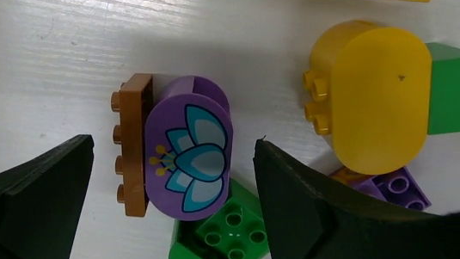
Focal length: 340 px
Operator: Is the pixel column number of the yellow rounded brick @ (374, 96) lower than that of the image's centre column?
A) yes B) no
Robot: B) no
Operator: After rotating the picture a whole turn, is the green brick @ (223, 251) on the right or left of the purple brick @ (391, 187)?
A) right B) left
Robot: B) left
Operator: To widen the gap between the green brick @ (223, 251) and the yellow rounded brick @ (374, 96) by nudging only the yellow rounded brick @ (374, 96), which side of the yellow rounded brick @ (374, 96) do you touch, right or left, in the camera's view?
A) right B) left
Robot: B) left
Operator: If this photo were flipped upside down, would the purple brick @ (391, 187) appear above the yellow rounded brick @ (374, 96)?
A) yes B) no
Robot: A) yes
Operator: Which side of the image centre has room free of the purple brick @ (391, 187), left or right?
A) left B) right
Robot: A) left
